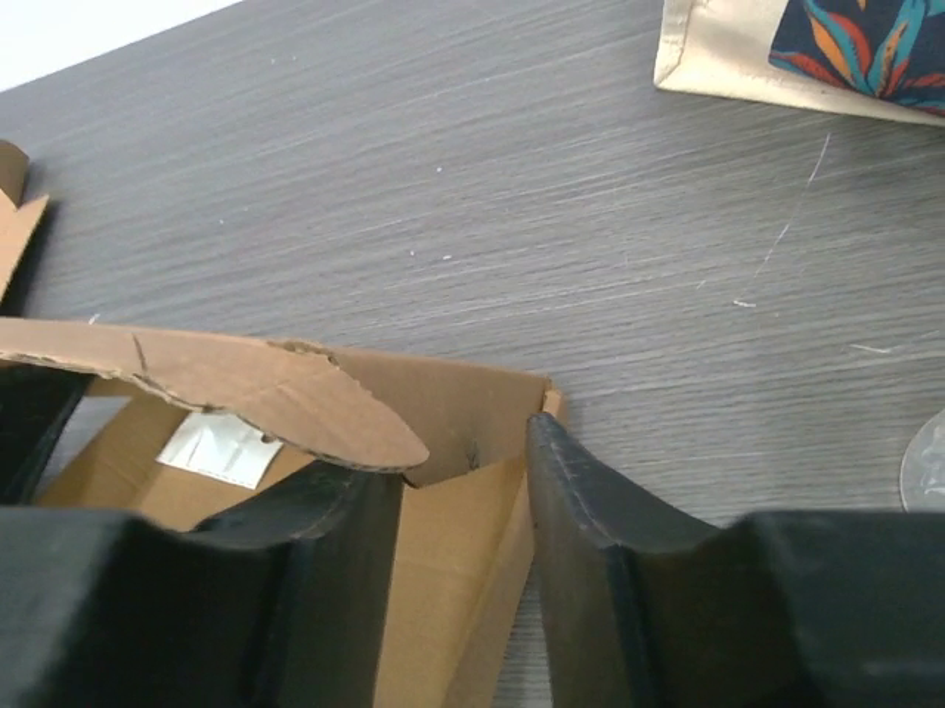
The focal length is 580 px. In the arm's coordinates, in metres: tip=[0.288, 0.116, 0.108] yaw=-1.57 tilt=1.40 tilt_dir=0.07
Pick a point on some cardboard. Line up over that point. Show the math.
Cardboard: at (451, 531)
Spot straight below the gripper: (553, 509)
Gap right in the picture ≈ -0.037 m
Gap up in the picture ≈ -0.009 m
Picture right, in the arm's axes = (cos(yaw), sin(yaw)) = (cos(-1.57), sin(-1.57)) = (0.001, -1.000)
Picture up, in the arm's axes = (-sin(yaw), cos(yaw)) = (1.000, 0.001)
Move = gap right * picture right + gap up * picture up = -0.037 * (0.001, -1.000) + (-0.009) * (1.000, 0.001) = (-0.009, 0.037) m
Goal = tip + move = (0.288, 0.116) + (-0.009, 0.037) = (0.279, 0.153) m
Length of the move = sqrt((-0.009)^2 + 0.037^2) = 0.038 m
Lined up already (within 0.02 m)? 0.038 >= 0.02, so no
